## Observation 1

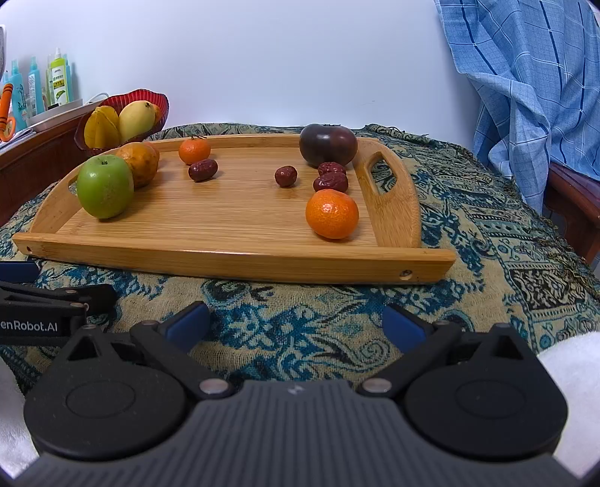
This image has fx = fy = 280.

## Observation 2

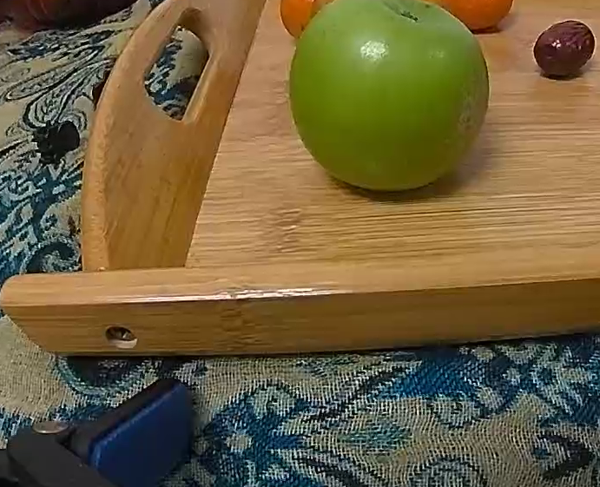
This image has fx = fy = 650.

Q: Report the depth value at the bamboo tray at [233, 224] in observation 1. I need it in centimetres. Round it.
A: About 21 centimetres.
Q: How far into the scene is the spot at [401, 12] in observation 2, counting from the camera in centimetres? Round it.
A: Close to 18 centimetres.
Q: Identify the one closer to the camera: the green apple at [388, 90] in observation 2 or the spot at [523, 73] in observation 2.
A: That's the green apple at [388, 90] in observation 2.
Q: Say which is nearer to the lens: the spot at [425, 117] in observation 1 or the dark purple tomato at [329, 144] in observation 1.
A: It's the dark purple tomato at [329, 144] in observation 1.
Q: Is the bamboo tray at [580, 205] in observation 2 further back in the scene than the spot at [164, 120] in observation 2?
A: no
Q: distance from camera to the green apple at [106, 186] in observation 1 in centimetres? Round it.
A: About 20 centimetres from the camera.
